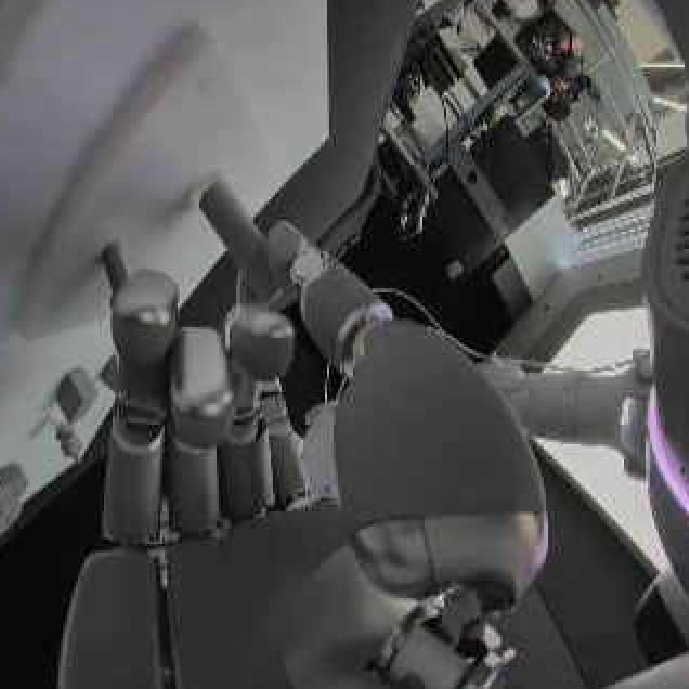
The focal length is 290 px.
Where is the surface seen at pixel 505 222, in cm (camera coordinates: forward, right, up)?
(98.3, 61.6, 36.2)

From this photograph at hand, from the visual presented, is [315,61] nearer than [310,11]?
No

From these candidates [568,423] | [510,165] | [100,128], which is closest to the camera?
[100,128]

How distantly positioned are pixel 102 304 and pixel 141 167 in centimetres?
7.0

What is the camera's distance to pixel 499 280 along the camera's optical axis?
134.25 inches

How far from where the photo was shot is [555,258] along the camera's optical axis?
10.097 ft

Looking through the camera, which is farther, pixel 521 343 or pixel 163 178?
pixel 521 343

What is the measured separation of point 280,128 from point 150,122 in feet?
0.28

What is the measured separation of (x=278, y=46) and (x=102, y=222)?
8.5 cm

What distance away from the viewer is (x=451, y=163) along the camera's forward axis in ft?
3.21

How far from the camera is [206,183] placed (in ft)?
0.40

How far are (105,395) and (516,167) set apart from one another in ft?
4.11

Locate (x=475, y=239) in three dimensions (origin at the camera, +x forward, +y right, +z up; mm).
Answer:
(1072, 524, 327)

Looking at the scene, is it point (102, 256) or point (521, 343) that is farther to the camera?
point (521, 343)

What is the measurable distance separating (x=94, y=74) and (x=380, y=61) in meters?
0.19

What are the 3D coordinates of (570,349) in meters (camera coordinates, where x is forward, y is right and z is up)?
(2.331, 2.151, -0.052)

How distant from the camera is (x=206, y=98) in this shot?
8.0 cm

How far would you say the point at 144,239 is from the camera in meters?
0.11

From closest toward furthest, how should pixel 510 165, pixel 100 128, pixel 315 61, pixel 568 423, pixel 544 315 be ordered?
pixel 100 128
pixel 315 61
pixel 568 423
pixel 510 165
pixel 544 315

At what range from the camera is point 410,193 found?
3.745 feet

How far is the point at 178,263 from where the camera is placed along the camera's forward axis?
15.8 cm

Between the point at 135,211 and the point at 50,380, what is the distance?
0.10 meters

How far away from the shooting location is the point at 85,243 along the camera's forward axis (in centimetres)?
7.7
